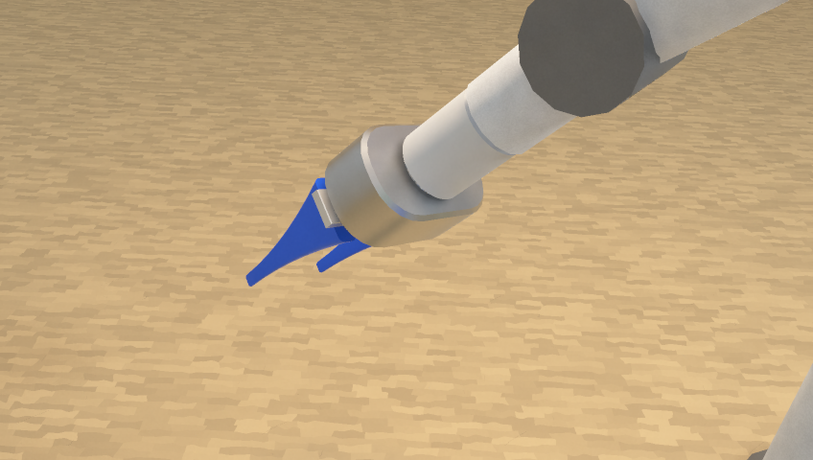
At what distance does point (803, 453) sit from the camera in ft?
1.094

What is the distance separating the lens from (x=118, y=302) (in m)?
0.833

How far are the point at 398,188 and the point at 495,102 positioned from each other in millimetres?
70

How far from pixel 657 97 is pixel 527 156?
37.8 cm

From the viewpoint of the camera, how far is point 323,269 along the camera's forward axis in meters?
0.550

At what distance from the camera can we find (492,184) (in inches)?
43.38

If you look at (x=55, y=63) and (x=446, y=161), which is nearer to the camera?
(x=446, y=161)

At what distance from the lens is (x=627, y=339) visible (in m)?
0.816

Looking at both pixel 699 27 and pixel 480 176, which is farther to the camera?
pixel 480 176

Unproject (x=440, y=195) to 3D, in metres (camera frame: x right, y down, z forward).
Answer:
(0.018, -0.018, 0.426)

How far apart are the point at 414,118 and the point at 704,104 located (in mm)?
519

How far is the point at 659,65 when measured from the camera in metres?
0.344

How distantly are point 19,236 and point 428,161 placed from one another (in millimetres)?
699

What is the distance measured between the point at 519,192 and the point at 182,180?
452mm

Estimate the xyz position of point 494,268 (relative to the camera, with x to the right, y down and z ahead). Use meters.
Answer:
(0.101, 0.044, 0.919)

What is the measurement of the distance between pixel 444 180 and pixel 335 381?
0.376 meters

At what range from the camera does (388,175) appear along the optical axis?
414 millimetres

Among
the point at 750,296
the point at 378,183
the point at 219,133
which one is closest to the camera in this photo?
the point at 378,183

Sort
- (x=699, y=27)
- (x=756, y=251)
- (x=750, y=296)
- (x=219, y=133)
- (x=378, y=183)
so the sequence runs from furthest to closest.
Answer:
(x=219, y=133)
(x=756, y=251)
(x=750, y=296)
(x=378, y=183)
(x=699, y=27)

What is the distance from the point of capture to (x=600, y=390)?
74.8 cm

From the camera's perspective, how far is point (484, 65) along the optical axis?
1530 millimetres

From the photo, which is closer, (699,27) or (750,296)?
(699,27)

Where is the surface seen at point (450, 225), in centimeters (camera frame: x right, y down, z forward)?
(2.5, -0.2, 45.7)
